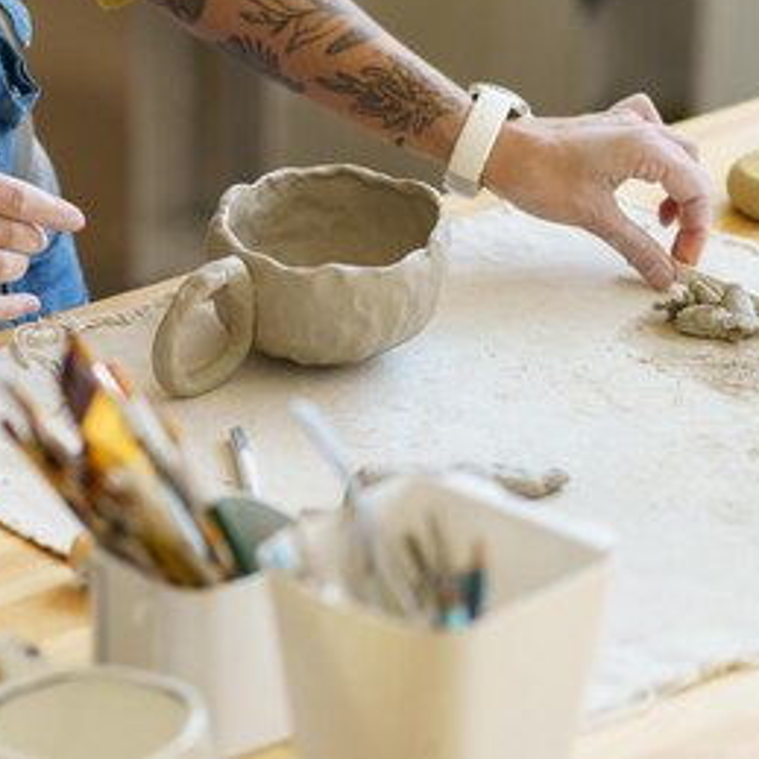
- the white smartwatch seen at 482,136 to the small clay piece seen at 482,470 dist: 1 foot
